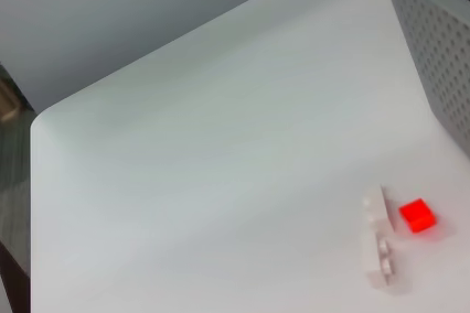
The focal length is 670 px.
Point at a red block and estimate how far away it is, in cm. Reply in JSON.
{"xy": [417, 216], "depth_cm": 41.1}
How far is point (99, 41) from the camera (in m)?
0.830
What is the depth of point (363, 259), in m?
0.414
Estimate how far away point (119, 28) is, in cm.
82.2
